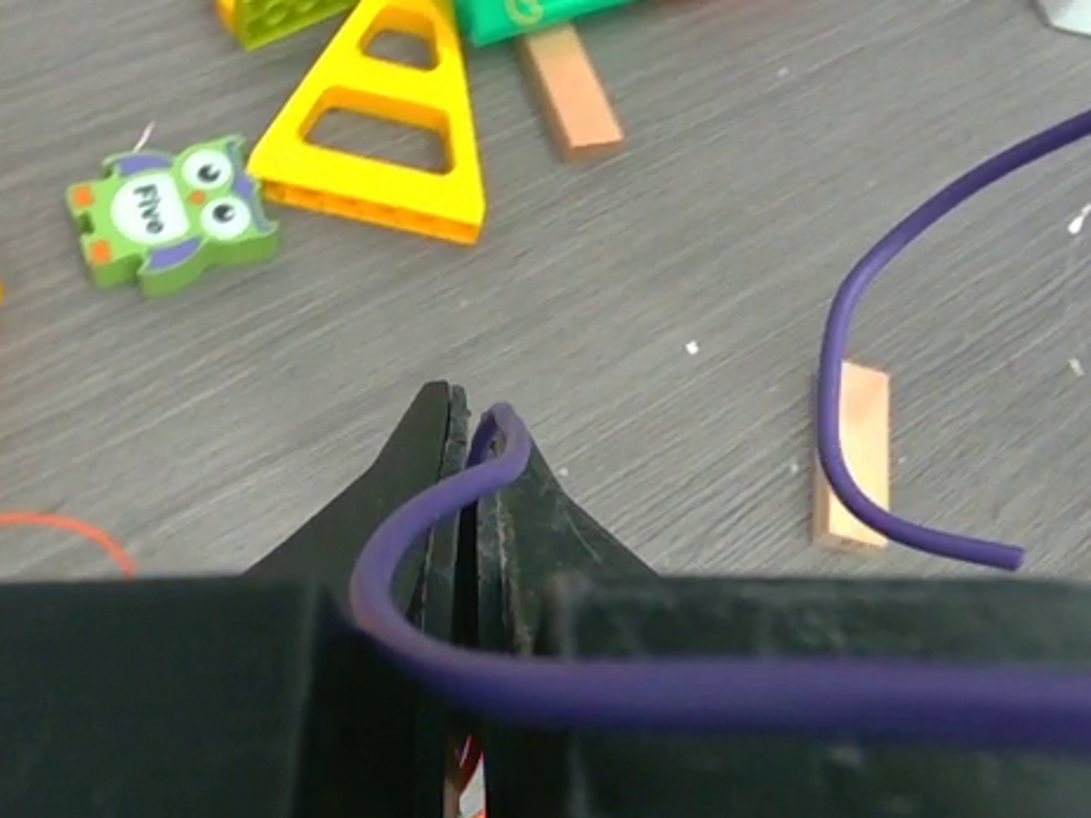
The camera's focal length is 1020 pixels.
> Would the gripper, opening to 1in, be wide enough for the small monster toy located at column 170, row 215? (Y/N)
N
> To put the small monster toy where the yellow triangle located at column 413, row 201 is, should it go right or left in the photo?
Right
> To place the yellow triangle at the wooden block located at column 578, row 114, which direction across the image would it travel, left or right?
Right
